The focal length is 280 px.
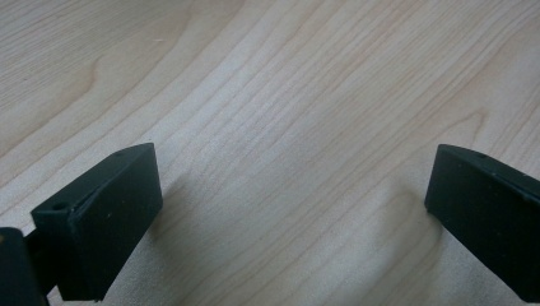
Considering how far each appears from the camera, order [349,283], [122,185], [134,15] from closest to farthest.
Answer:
[122,185] < [349,283] < [134,15]

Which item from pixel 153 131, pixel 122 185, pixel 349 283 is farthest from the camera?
pixel 153 131

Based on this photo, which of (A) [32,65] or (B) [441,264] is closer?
(B) [441,264]

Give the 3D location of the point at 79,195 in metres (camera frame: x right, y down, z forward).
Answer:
(-0.042, 0.009, 0.060)

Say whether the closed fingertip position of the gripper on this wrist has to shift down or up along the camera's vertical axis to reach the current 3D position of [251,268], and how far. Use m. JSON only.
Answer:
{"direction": "down", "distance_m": 0.046}

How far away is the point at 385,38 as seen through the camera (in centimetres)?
15.5

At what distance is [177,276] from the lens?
0.372ft

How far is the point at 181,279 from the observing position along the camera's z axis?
0.370 ft

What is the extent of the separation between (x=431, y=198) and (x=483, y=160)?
2.9 cm

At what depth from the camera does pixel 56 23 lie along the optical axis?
0.16 meters

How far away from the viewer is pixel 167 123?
0.14 meters

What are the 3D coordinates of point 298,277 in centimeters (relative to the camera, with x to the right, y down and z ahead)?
(1.2, 5.1, 11.3)

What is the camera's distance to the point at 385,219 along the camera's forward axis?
0.397 ft

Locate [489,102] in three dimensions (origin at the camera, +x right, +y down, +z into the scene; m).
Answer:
(0.113, -0.026, 0.141)

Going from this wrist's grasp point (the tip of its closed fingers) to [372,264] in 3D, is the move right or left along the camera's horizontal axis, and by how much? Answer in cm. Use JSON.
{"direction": "right", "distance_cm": 3.3}

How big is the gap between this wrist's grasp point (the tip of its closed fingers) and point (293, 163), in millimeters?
19

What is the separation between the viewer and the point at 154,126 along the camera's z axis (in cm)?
13.7

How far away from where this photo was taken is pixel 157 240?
0.388ft

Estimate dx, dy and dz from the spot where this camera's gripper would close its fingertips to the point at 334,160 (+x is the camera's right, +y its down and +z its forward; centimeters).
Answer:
(2.0, 0.1, 1.9)

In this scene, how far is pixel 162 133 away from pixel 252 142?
45mm

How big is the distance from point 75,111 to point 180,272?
3.82 inches

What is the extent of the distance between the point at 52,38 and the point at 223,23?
9.8 centimetres

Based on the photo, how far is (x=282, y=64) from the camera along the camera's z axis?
5.86 inches

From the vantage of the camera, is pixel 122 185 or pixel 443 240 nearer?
pixel 122 185

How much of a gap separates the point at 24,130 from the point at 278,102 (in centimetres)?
12.7

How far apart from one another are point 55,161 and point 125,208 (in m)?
0.09

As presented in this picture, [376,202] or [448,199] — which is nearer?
[448,199]
